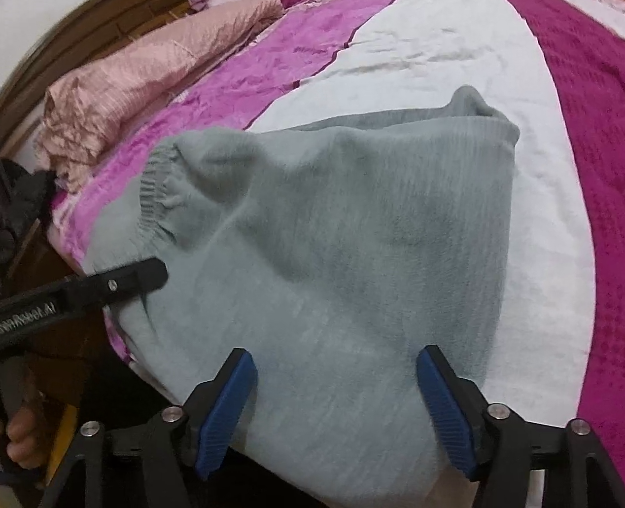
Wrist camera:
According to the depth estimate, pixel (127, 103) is 507 millimetres from the camera.
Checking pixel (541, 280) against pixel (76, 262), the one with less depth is pixel (541, 280).
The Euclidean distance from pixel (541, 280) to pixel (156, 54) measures 857 millimetres.
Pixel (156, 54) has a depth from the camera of 568 millimetres.
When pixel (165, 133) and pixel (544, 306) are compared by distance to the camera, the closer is pixel (544, 306).
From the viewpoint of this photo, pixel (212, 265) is 162 millimetres away.
